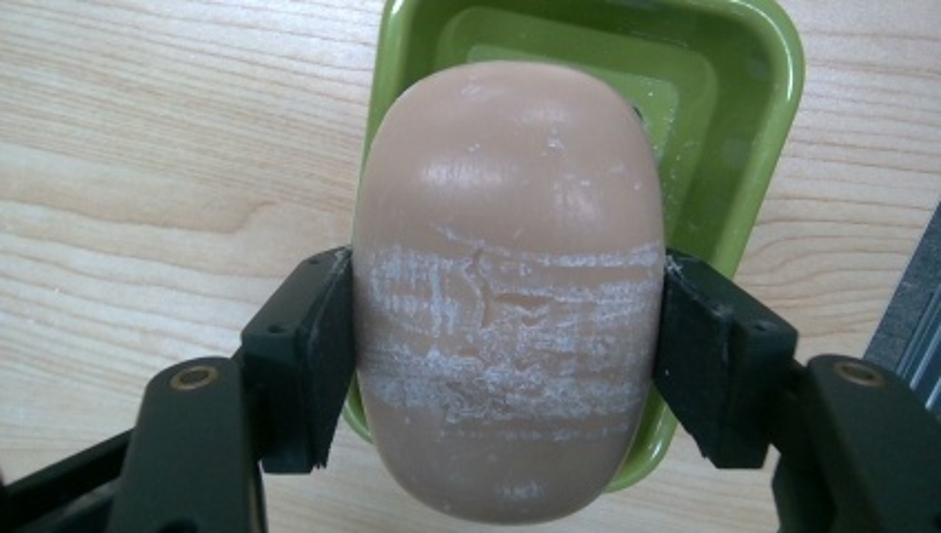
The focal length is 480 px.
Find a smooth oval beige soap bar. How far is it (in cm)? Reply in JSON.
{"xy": [507, 232], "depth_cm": 7.1}
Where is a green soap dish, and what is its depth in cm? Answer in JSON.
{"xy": [700, 58], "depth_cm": 11.9}
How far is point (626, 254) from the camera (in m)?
0.07
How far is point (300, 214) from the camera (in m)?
0.15
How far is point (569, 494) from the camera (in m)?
0.08
